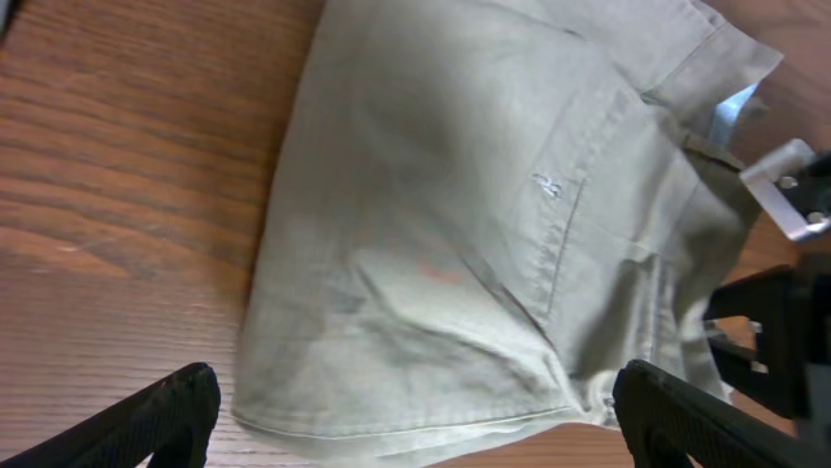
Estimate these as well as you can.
end effector approach distance the cloth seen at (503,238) (millimeters)	143
left/right shift for the cloth (millimeters; count left as positive)	-48
